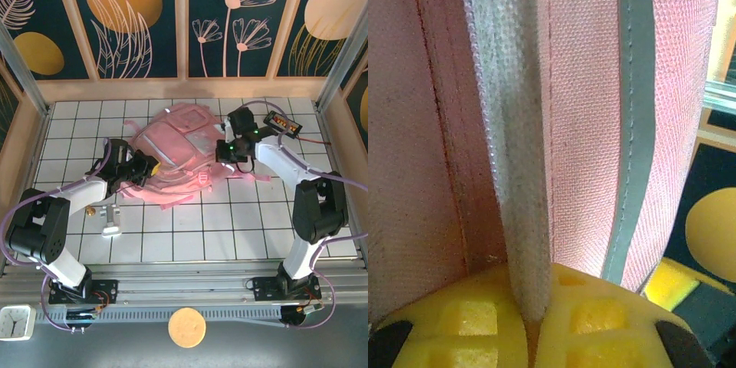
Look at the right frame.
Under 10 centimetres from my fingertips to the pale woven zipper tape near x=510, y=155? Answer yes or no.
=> yes
